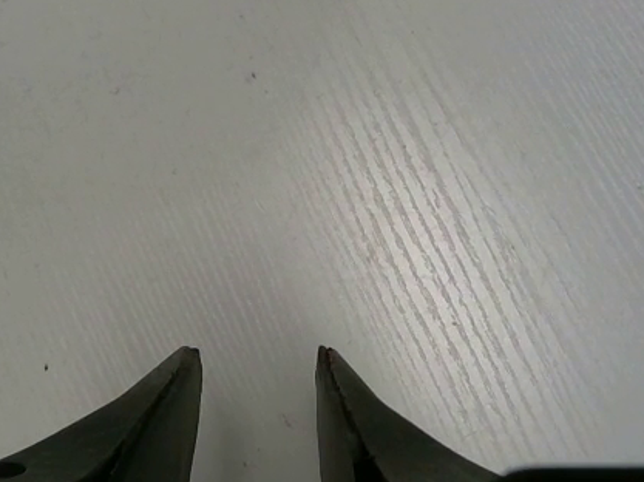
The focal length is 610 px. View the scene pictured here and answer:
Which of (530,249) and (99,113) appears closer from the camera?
(530,249)

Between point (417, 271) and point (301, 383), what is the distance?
2.25 inches

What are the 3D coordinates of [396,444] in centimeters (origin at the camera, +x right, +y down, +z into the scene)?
(1.1, 3.0, 8.8)

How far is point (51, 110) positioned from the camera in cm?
23.7

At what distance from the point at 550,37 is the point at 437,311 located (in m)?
0.106

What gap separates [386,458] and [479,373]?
0.135 metres

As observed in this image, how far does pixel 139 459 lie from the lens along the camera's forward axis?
8.4cm

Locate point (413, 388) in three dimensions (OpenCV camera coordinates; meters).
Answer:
(0.031, 0.051, 0.208)

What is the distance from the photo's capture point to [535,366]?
0.680 ft

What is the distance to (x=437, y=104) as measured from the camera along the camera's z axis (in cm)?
22.6

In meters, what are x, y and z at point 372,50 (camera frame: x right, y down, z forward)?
(0.018, -0.070, 0.232)

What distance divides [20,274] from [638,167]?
228 mm

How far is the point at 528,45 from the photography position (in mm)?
228

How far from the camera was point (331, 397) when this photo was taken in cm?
11.7

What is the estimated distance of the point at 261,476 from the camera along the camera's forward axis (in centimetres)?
20.6

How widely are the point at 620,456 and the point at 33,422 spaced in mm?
208

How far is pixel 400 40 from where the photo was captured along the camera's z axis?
0.760 ft

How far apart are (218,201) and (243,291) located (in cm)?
3.5

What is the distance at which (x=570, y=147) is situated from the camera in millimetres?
220

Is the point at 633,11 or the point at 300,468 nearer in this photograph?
the point at 300,468

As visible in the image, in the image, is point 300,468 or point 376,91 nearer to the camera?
point 300,468
